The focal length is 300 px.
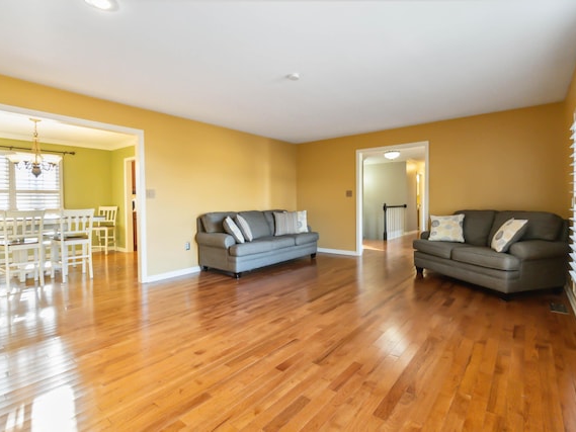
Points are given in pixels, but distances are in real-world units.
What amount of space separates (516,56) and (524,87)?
3.23 ft

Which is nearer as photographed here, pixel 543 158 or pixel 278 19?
pixel 278 19

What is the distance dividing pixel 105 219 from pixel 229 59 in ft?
18.9

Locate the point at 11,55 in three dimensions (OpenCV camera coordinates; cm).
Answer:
(-244, -142, 262)

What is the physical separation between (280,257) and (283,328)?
7.88ft

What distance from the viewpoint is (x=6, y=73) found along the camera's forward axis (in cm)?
297

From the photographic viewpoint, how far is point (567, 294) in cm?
335

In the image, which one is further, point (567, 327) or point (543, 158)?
point (543, 158)

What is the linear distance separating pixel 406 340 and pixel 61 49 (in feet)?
12.3

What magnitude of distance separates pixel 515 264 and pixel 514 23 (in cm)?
229

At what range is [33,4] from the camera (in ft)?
6.51

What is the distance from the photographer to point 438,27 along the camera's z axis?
2.28 m

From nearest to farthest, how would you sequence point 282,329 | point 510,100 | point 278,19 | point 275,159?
point 278,19
point 282,329
point 510,100
point 275,159

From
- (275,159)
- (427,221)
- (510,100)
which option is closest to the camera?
(510,100)

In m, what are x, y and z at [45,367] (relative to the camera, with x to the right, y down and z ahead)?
(-1.63, 1.02, 1.99)

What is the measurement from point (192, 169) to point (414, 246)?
3.60m

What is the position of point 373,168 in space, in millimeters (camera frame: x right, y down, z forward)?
(2740, -1536, 9591)

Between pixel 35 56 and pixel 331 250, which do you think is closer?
pixel 35 56

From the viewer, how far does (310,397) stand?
167 cm

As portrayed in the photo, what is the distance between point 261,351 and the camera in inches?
86.0

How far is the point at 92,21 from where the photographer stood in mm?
2163

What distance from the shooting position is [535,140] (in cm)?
418

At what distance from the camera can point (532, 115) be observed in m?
4.19
